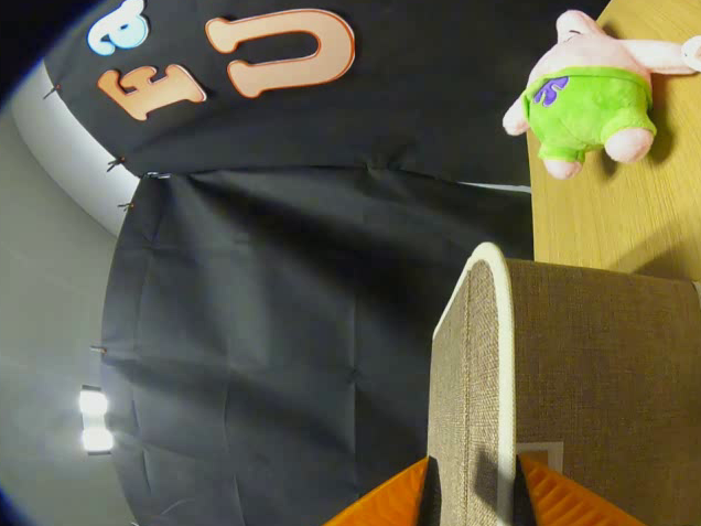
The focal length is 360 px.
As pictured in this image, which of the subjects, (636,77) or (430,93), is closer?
(636,77)

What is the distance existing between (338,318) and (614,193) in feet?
2.425

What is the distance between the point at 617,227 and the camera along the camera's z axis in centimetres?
31.4

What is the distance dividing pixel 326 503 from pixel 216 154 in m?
1.217

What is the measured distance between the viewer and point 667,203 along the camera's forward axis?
0.228 meters

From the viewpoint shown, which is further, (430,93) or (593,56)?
(430,93)

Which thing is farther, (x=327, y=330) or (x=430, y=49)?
(x=327, y=330)

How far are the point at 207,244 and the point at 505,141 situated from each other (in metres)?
0.946

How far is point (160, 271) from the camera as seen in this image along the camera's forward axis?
3.657 ft

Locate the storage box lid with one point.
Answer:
(472, 426)

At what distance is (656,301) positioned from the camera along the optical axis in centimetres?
16.5

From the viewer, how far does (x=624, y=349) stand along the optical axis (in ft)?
0.497

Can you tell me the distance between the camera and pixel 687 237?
19.9 cm

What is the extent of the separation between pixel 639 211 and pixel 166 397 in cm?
121.1

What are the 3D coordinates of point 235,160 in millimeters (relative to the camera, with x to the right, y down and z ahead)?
(-407, -391, 1136)

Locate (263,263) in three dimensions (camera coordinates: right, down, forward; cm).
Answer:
(-25.2, -0.6, 103.1)

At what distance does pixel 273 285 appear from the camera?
1002 mm

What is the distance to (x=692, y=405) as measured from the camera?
12.9 centimetres
